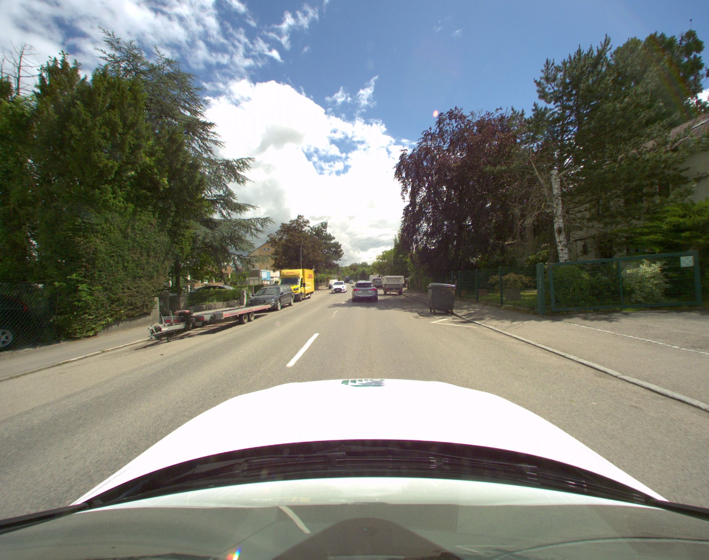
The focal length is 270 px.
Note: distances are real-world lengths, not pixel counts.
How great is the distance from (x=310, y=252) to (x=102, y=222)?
1310 inches

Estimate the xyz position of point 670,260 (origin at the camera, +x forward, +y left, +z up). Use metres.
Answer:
(8.66, -10.17, 0.59)

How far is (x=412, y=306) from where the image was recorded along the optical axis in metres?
14.6

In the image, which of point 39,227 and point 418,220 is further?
point 418,220

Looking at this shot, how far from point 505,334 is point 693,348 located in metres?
3.14

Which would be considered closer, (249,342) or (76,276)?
(249,342)

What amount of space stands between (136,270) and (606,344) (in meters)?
14.1

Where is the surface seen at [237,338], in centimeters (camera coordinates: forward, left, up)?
(763, 350, -169)

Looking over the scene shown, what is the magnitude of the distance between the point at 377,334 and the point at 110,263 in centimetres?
905

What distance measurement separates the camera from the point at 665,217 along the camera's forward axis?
9.45m

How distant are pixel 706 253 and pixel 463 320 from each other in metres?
7.70

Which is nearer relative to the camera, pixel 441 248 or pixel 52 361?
pixel 52 361

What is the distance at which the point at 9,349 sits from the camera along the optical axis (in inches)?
285

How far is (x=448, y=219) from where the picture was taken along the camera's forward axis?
1579cm

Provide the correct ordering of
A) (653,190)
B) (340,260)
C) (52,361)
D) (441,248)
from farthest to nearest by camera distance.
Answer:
(340,260) → (441,248) → (653,190) → (52,361)

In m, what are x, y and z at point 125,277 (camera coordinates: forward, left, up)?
(9.43, 8.30, 0.05)

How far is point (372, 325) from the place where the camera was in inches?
341

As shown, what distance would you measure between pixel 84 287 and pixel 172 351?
458cm

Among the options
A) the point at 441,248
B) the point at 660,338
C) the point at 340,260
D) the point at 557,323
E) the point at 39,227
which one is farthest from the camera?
the point at 340,260

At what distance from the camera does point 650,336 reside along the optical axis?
564 cm

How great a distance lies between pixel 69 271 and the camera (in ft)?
26.1

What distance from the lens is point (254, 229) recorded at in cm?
1652

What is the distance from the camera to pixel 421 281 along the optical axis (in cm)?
2633
